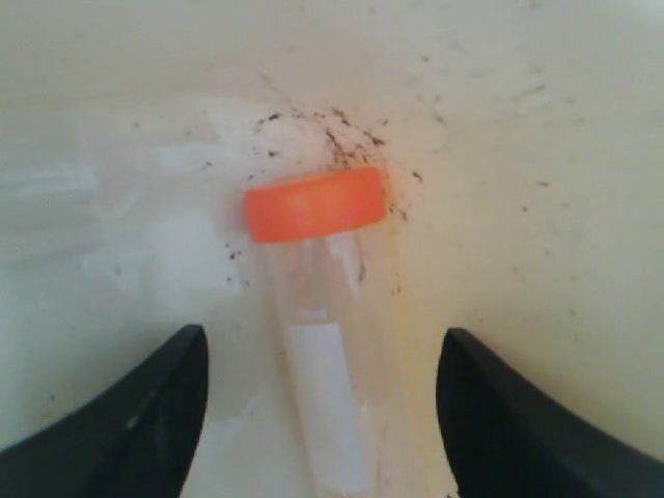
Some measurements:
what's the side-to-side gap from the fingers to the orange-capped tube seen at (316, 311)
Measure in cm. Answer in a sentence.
Centering the tool tip on the orange-capped tube seen at (316, 311) calls for a sideways translation of 0.3 cm left.
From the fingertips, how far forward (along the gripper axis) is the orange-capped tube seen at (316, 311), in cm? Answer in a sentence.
Looking down the gripper's axis, the fingertips are behind the orange-capped tube seen at (316, 311) by 2.0 cm.
